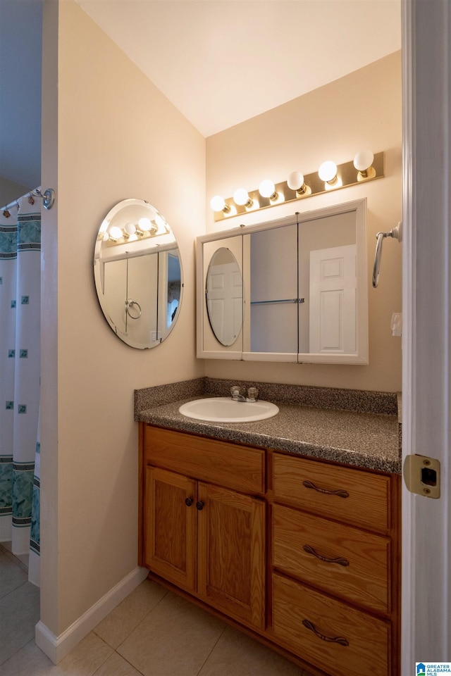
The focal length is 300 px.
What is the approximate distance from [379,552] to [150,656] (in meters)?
0.96

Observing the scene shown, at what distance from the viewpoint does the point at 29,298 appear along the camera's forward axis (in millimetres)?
1604

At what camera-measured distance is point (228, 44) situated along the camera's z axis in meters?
1.36

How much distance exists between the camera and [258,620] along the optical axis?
43.7 inches

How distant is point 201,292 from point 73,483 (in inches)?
46.7

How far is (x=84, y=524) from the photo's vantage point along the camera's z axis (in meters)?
1.22

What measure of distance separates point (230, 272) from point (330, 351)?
748 millimetres

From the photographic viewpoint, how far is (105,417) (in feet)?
4.27

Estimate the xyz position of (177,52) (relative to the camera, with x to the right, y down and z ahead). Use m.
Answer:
(-0.22, -1.34, 1.40)

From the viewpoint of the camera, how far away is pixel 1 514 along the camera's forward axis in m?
1.72

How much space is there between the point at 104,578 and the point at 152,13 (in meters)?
2.40

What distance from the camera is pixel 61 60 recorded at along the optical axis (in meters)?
1.13

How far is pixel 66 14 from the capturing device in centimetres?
115

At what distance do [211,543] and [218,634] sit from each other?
365 millimetres

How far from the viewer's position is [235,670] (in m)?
1.08

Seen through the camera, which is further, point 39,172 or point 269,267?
point 39,172

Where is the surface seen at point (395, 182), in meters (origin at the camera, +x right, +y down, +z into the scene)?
(0.78, -0.72, 1.38)

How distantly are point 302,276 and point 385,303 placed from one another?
0.41m

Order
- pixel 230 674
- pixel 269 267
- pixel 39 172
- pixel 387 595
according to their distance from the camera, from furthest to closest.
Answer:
pixel 39 172
pixel 269 267
pixel 230 674
pixel 387 595

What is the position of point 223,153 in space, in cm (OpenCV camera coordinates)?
(-1, -118, 191)

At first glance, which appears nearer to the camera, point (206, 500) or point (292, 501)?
point (292, 501)

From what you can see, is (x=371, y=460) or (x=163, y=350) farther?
(x=163, y=350)

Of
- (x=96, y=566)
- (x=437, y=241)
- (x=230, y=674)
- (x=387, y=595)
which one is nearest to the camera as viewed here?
(x=437, y=241)
